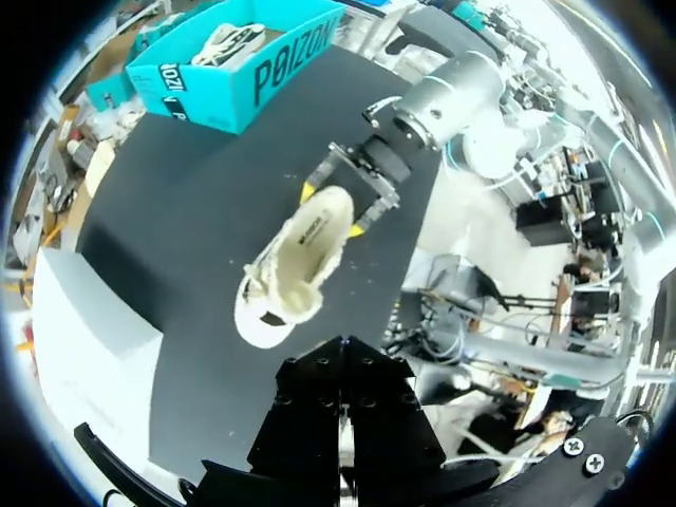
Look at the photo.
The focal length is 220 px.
Operator: Is it the case that point (458, 244) lies farther from the camera than the shoe near (301, 249)? Answer yes or no.
Robot: Yes.
Operator: Guess how far point (404, 326) is from the lens. Measure in centimetres. No need to be exact.
Robot: 109 cm.
Operator: Tell me the distance from the camera to point (485, 292). Measure in centimetres. No need to be exact.
Robot: 98 cm.
Operator: Depth-wise, which is further back, point (208, 227) or point (331, 183)?
Robot: Point (331, 183).
Operator: So how far away from us is point (438, 306) in this picture in centimetres? No need to be exact.
Robot: 102 cm.
Operator: Measure the straight-line distance from the shoe near (301, 249) to point (485, 292). Measure in centimetres. No need to be exact.
Robot: 103 cm.
Operator: Along the viewing direction, how far away is point (468, 267) in centimetres? No need to be exact.
Robot: 104 cm.
Operator: How far are point (468, 267) and point (404, 326) from each other in centimetres? No need to be exact.
Robot: 46 cm.
